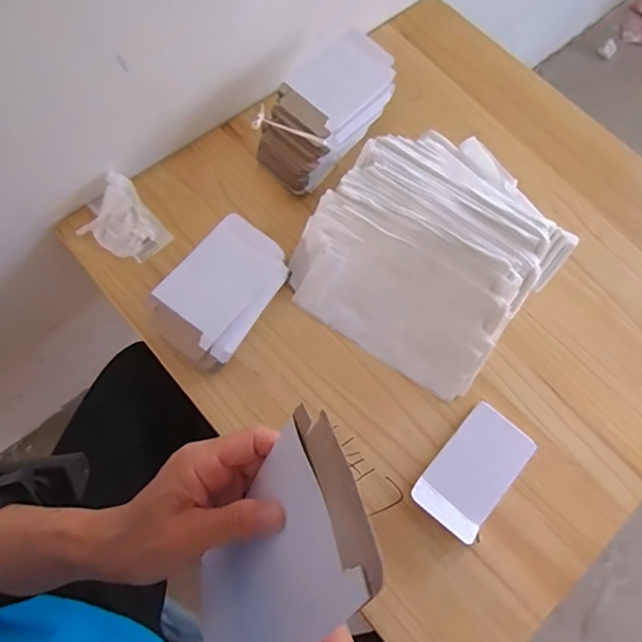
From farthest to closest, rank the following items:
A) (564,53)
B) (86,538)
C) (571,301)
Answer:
(564,53) > (571,301) > (86,538)

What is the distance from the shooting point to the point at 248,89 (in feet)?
2.572

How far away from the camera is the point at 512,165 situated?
788 millimetres

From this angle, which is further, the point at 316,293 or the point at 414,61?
the point at 414,61

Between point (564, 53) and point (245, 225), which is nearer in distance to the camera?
point (245, 225)

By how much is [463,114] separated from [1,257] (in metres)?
0.719

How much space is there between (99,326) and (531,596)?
79.4cm

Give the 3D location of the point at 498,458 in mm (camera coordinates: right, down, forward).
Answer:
(207, 160, 599)

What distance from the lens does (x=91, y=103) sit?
0.619 metres

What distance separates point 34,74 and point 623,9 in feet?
5.345

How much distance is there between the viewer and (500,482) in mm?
592

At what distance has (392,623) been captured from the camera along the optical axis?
56.9cm

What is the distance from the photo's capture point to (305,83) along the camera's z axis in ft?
2.336

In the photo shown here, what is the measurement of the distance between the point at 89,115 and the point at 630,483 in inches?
30.64

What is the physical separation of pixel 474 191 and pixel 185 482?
1.810 ft

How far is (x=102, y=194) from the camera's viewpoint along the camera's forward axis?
0.723m

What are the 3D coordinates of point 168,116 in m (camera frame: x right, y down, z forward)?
(-0.212, -0.285, 0.716)

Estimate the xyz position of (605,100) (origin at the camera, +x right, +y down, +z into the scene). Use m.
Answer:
(0.761, -0.591, 1.378)

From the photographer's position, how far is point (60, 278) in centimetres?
80.1

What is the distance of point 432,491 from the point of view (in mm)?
580

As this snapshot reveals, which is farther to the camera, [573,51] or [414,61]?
[573,51]

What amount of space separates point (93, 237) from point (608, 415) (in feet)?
2.312

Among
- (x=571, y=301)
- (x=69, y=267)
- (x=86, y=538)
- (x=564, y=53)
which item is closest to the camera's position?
(x=86, y=538)
